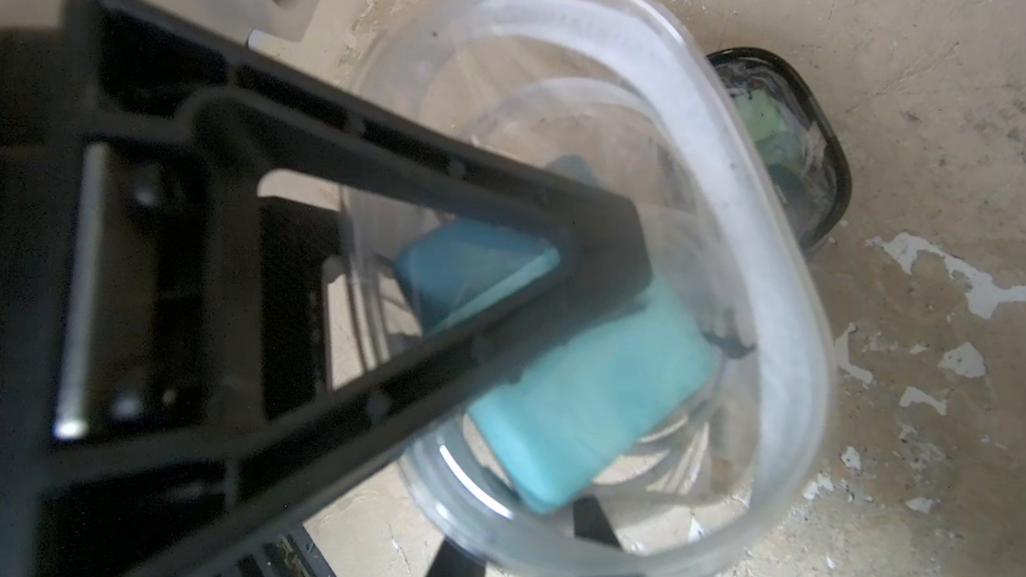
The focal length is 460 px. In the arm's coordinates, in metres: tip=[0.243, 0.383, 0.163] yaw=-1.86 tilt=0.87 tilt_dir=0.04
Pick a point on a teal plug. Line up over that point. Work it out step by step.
Teal plug: at (590, 407)
Spot straight below the gripper: (637, 477)
Error right in the image ≈ 0.020 m, after correcting for the viewing angle (in raw pixels, the point is left of the landing spot)
Error up in the image ≈ 0.021 m
Image right, in the arm's axes = (cos(yaw), sin(yaw)) = (cos(-1.86), sin(-1.86)) = (-0.285, -0.958)
Image up, in the arm's axes = (-sin(yaw), cos(yaw)) = (0.958, -0.285)
Move = error right × image right + error up × image up = 0.020 × (-0.285, -0.958) + 0.021 × (0.958, -0.285) = (0.014, -0.025) m
New position = tip + move = (0.243, 0.383) + (0.014, -0.025) = (0.257, 0.358) m
Length of the move = √(0.014² + (-0.025)²) = 0.029 m
Lined up already (within 0.02 m)? 0.029 ≥ 0.02, so no
